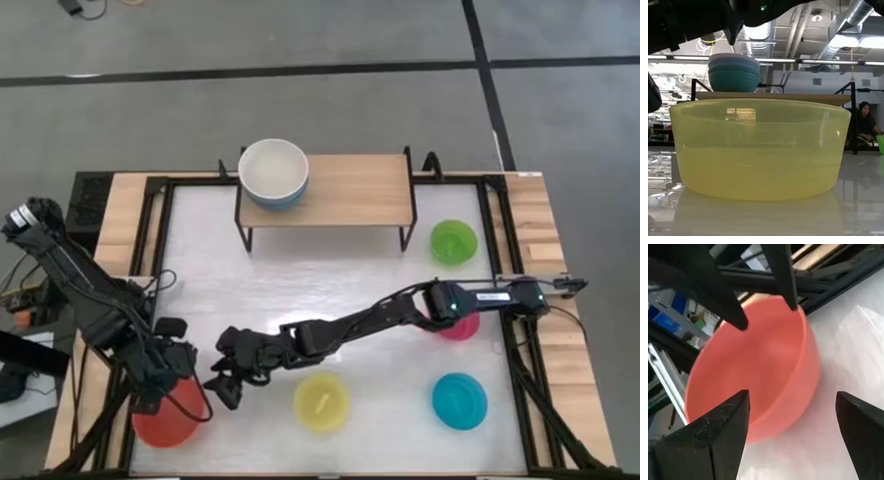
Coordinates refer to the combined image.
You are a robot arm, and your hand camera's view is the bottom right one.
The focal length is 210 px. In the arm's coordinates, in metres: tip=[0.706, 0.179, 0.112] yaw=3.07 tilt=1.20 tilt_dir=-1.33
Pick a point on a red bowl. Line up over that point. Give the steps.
Red bowl: at (759, 375)
Where the gripper would land: (871, 457)
Gap right in the picture ≈ -0.092 m
Gap up in the picture ≈ 0.104 m
Picture right, in the arm's axes = (cos(yaw), sin(yaw)) = (cos(3.07), sin(3.07)) = (-0.997, 0.072)
Picture up, in the arm's axes = (-sin(yaw), cos(yaw)) = (-0.072, -0.997)
Move = gap right × picture right + gap up × picture up = -0.092 × (-0.997, 0.072) + 0.104 × (-0.072, -0.997) = (0.084, -0.110) m
New position = tip + move = (0.706, 0.179) + (0.084, -0.110) = (0.790, 0.069) m
Distance to move = √(0.084² + (-0.110)²) = 0.138 m
Lined up before the move (within 0.02 m)? 0.138 ≥ 0.02, so no
